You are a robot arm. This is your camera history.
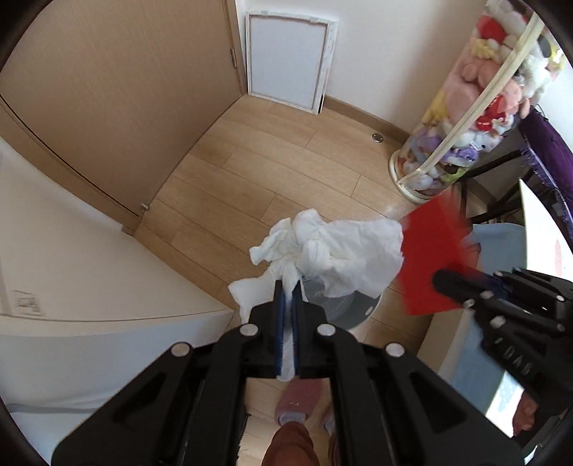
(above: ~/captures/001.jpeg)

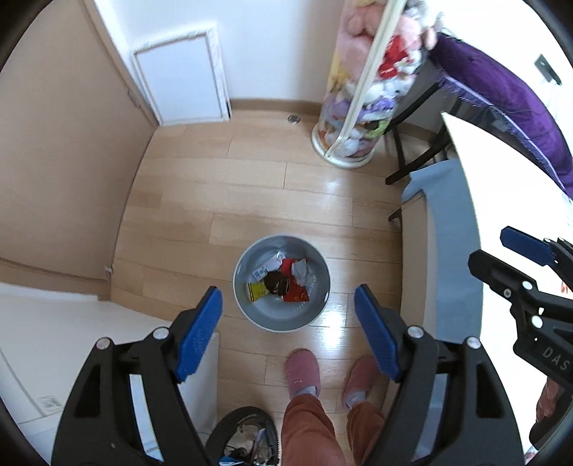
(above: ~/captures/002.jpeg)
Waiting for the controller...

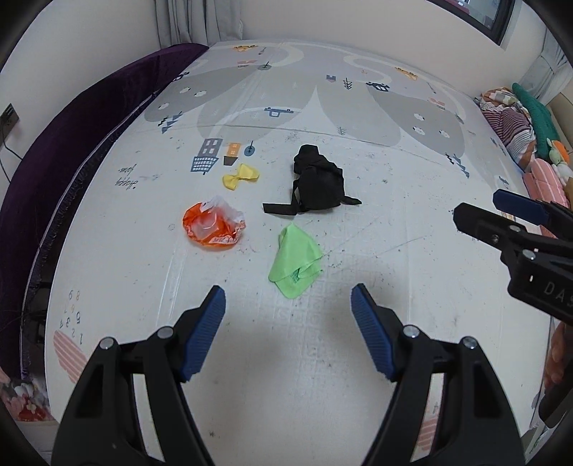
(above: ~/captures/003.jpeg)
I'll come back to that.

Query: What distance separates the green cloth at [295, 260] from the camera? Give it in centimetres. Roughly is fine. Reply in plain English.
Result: 33 cm, roughly.
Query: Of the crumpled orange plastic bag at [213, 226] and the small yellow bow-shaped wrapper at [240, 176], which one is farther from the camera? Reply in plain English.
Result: I think the small yellow bow-shaped wrapper.
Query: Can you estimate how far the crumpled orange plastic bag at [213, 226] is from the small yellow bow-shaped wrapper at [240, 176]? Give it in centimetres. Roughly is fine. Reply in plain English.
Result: Roughly 12 cm in a straight line.
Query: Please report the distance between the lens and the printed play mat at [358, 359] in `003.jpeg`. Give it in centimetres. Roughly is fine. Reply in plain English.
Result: Maybe 28 cm.
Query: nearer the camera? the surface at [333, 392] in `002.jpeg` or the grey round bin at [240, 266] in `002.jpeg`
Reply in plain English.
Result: The grey round bin at [240, 266] in `002.jpeg`, I think.
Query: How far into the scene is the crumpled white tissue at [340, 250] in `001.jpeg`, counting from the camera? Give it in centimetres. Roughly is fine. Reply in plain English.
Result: I'd say 11 cm.
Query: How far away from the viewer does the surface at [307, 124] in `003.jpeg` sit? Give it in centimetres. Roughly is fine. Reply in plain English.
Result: It's roughly 47 cm from the lens.
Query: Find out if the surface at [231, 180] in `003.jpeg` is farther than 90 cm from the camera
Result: no
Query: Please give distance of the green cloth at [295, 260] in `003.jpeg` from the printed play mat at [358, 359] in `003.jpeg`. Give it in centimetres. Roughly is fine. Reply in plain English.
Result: Estimated: 18 cm.
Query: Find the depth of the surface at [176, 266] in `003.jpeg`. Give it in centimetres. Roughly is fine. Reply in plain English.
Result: Depth: 33 cm.
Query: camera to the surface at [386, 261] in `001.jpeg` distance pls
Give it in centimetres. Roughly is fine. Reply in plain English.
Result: Maybe 10 cm.
